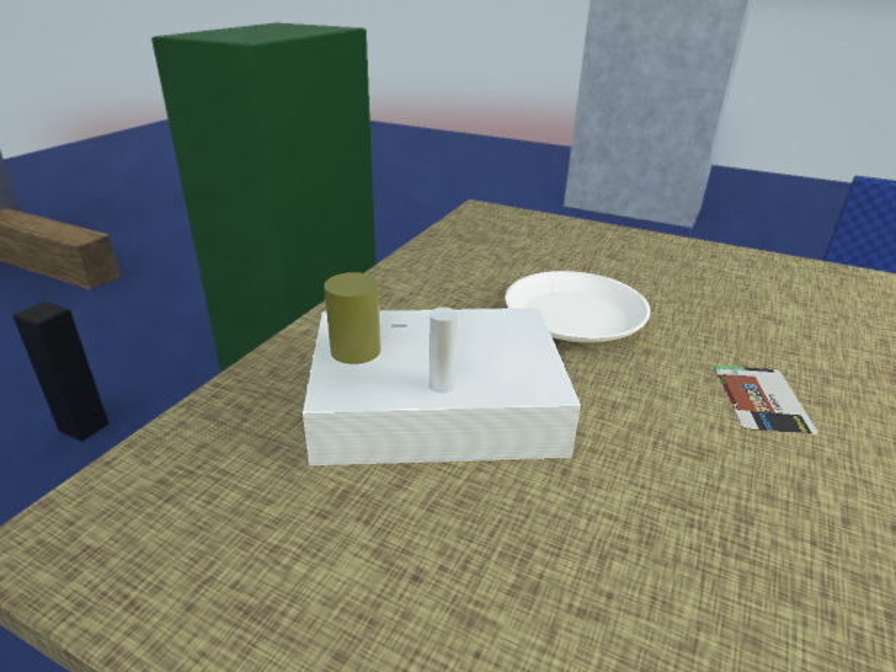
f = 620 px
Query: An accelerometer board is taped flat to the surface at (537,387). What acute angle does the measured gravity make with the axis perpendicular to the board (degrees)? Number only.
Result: 0
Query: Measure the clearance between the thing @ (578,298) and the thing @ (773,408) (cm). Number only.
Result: 6.9
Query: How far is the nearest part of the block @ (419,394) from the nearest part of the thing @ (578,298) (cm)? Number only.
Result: 1.3
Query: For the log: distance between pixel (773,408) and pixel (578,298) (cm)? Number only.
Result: 21.1
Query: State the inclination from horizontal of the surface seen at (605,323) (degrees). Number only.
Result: 0
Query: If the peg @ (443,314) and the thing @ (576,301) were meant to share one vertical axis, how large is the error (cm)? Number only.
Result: 22.3
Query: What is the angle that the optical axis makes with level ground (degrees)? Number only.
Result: 31
